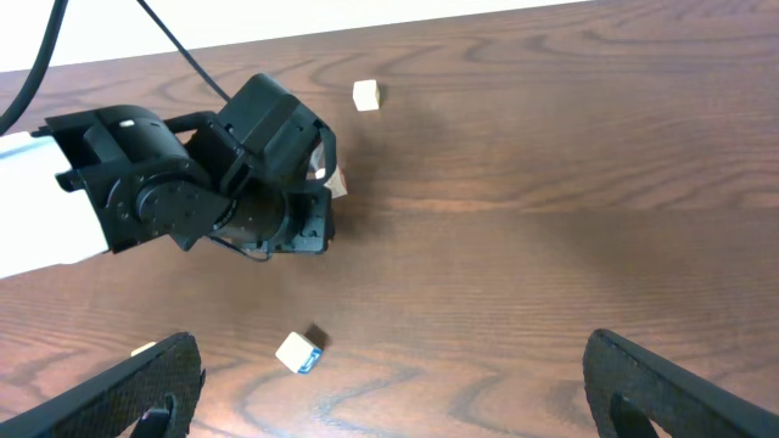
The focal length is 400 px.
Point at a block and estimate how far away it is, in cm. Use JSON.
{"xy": [298, 353], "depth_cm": 40.8}
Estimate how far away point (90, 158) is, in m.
0.214
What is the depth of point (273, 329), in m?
0.456
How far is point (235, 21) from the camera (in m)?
0.674
